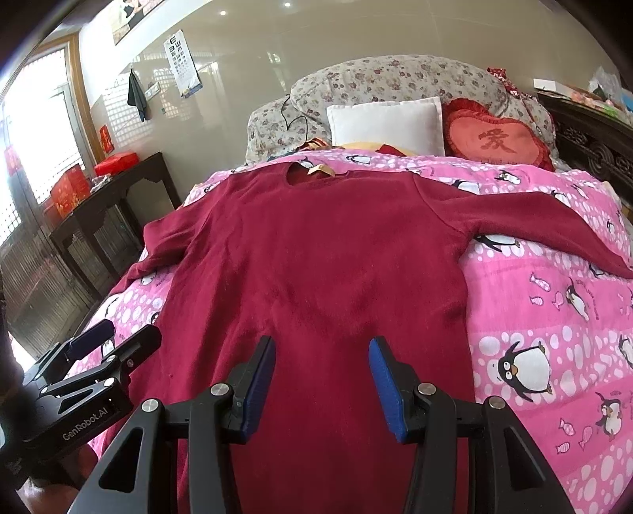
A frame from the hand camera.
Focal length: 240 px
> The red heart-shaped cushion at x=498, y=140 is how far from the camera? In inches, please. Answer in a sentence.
From the lens, the red heart-shaped cushion at x=498, y=140 is about 20.8 in away.
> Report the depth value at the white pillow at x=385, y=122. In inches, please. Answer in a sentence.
The white pillow at x=385, y=122 appears at a camera distance of 25.6 in.
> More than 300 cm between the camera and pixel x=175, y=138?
no
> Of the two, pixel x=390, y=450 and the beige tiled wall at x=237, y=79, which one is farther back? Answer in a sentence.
Depth comparison of pixel x=390, y=450 and the beige tiled wall at x=237, y=79: the farther is the beige tiled wall at x=237, y=79.
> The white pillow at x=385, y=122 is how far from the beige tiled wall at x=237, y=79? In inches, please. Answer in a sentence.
The real-world distance between the beige tiled wall at x=237, y=79 and the white pillow at x=385, y=122 is approximately 36.8 in.
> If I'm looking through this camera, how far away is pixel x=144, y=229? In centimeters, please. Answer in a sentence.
Along the camera's viewing axis, pixel x=144, y=229 is 37.2 cm out.
